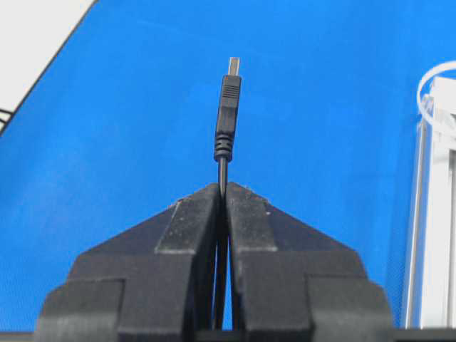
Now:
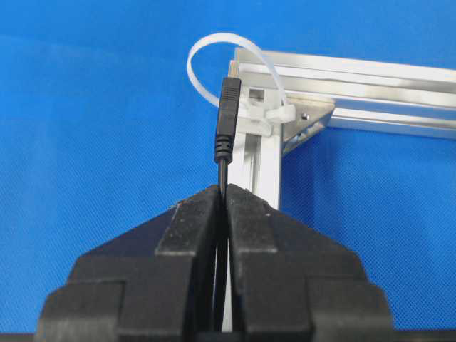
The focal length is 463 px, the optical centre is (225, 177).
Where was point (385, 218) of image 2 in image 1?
out of view
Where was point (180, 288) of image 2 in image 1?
on the gripper
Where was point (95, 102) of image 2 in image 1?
[300, 107]
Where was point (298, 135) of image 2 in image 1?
out of view
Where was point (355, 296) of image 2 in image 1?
on the gripper
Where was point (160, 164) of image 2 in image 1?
[357, 167]
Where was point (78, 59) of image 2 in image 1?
[284, 70]
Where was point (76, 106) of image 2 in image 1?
[284, 108]
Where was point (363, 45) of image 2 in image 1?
out of view
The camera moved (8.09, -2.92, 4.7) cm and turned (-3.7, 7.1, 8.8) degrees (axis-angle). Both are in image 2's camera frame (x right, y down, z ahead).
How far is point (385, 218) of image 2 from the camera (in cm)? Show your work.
In image 1: out of view, so can't triangulate
Depth by eye ≈ 24.9 cm
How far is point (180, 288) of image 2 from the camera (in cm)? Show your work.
In image 1: it moves with the camera, so can't triangulate
Depth by eye ≈ 7.4 cm
